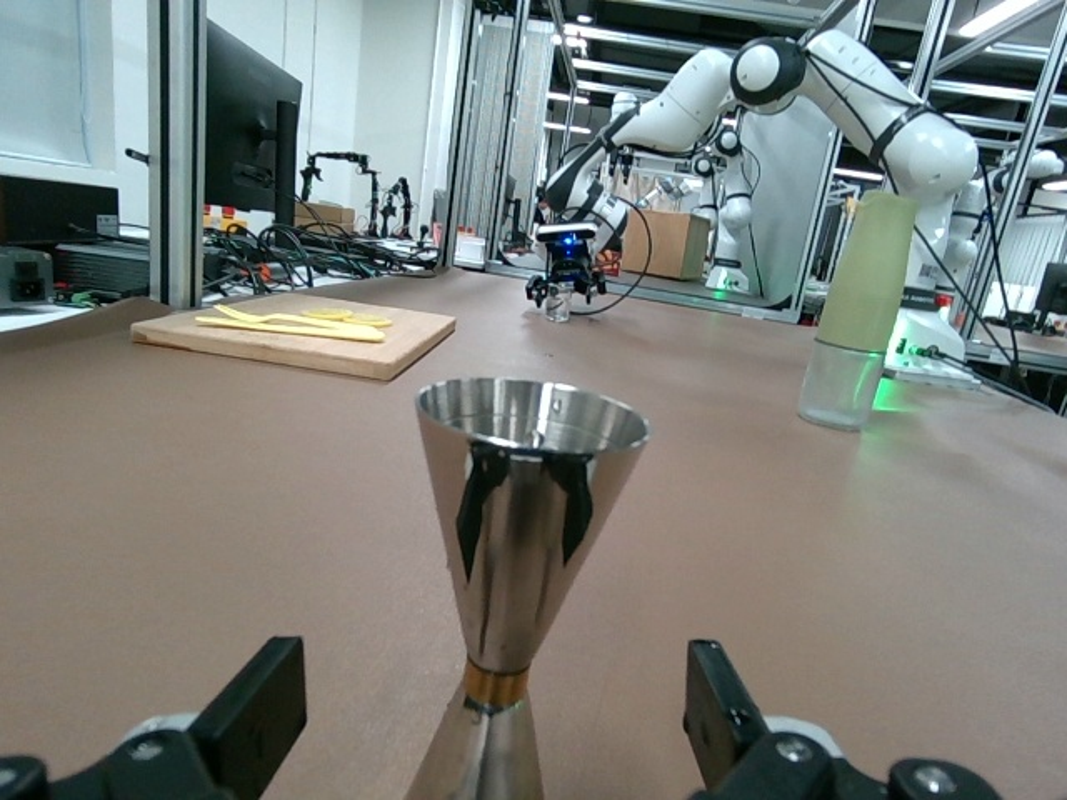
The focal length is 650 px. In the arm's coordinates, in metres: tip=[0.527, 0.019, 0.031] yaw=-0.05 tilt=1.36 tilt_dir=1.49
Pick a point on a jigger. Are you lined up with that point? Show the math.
Jigger: at (530, 459)
Going straight down, the gripper lands at: (499, 651)
Error right in the picture ≈ 0.000 m
Error up in the picture ≈ -0.038 m, ignoring height (the point only appears above the landing spot because of the viewpoint)
Picture right, in the arm's axes = (cos(yaw), sin(yaw)) = (cos(-0.05), sin(-0.05)) = (0.999, -0.050)
Picture up, in the arm's axes = (-sin(yaw), cos(yaw)) = (0.050, 0.999)
Move = error right · picture right + error up · picture up = 0.000 · (0.999, -0.050) + (-0.038) · (0.050, 0.999) = (-0.002, -0.038) m
Target = tip + move = (0.527, 0.019) + (-0.002, -0.038) = (0.525, -0.019) m
Length of the move = √((-0.002)² + (-0.038)²) = 0.038 m
Lined up (within 0.02 m)? 0.038 ≥ 0.02, so no
